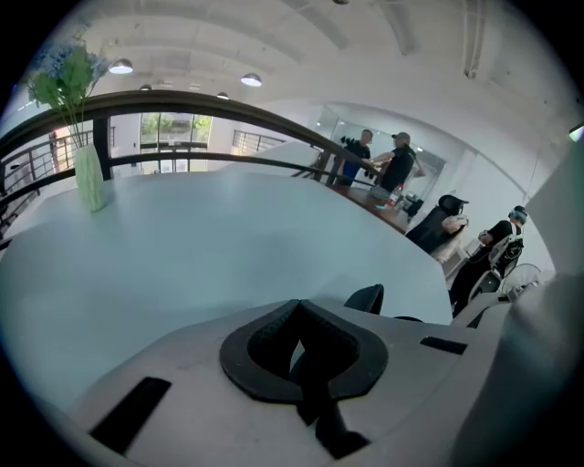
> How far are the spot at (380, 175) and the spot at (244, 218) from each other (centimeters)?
It's about 223.1 centimeters.
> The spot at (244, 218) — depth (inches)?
Maybe 10.5 inches.
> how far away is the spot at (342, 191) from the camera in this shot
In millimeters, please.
About 936 millimeters from the camera.
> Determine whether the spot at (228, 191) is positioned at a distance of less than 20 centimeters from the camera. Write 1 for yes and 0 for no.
0
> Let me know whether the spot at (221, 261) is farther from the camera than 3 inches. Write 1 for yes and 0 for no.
1
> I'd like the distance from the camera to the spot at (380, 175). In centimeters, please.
It's 182.3 centimeters away.
